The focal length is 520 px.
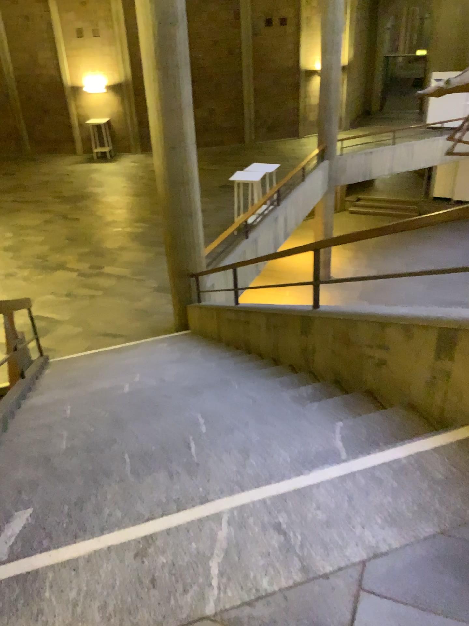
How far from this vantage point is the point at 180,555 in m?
1.51

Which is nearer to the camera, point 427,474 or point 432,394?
point 427,474

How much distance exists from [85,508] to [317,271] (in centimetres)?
198

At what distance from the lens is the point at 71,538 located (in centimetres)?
166

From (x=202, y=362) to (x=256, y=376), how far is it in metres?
1.02

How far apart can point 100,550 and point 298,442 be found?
37.3 inches

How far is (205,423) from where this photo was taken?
8.79 ft

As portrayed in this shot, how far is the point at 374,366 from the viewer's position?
101 inches

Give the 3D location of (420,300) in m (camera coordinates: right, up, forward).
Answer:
(0.97, 0.03, 2.70)

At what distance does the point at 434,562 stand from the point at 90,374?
3736 millimetres

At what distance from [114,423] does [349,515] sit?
1.72m

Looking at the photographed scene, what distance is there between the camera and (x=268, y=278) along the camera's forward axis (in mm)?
4148

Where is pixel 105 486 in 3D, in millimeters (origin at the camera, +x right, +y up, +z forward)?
(-501, -703, 2035)

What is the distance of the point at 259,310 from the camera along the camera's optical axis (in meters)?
4.17

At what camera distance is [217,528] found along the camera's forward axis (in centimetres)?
158

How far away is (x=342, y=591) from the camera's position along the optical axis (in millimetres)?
1380

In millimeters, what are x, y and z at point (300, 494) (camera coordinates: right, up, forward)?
(215, -601, 1673)

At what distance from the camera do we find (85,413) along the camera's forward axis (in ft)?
10.9

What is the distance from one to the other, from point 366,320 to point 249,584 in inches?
55.9
